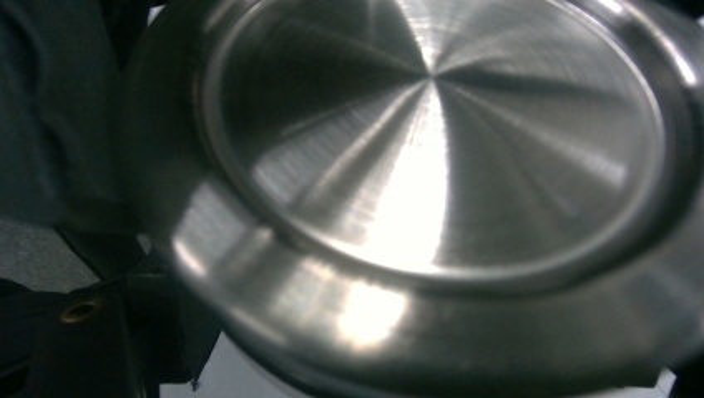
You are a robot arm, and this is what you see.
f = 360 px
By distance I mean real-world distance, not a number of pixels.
How much is the distance from pixel x=166, y=377 to pixel x=47, y=340? A rough figure will do.
approx 2 cm
How much is the distance from pixel x=108, y=339 to pixel x=161, y=370? A rough figure will do.
approx 2 cm
How much is the distance from pixel x=120, y=355 to pixel x=170, y=355? A rough figure will do.
approx 2 cm
Range to pixel x=47, y=340? A rough figure will do.
5 cm from the camera.
Is pixel x=68, y=334 less than 3.4 cm out from the lens? Write 1 for yes and 0 for no.
0
What's the depth to pixel x=108, y=339? A rough figure will do.
It's about 5 cm away.
